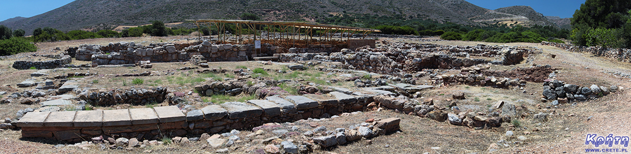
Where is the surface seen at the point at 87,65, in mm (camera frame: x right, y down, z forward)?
(-10194, -506, 14641)

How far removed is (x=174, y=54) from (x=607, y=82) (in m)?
17.8

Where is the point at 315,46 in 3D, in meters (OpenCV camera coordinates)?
(0.02, -2.24, 23.88)

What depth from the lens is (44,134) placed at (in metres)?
4.55

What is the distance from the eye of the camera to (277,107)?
614 cm

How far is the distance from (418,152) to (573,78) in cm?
699

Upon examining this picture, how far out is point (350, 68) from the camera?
1487cm

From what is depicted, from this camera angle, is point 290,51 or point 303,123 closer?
point 303,123

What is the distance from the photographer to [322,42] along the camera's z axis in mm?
26750

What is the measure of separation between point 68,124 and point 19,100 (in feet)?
11.8

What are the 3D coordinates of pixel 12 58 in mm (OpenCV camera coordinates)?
(-15538, -930, 16781)

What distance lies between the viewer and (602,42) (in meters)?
18.7

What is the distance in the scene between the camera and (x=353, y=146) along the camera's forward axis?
15.1ft

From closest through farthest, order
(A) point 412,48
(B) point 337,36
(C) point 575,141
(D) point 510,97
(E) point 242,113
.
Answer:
(C) point 575,141, (E) point 242,113, (D) point 510,97, (A) point 412,48, (B) point 337,36

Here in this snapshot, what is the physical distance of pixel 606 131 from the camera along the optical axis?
4.30 metres

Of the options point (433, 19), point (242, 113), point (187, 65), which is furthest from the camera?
point (433, 19)

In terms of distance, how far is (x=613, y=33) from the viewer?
1719 cm

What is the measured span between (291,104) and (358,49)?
13253 millimetres

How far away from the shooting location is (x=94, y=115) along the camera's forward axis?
4926 millimetres

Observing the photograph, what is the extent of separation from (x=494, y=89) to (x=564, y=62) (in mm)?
7361

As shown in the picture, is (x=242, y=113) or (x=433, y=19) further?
(x=433, y=19)

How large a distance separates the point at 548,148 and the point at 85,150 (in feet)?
19.2
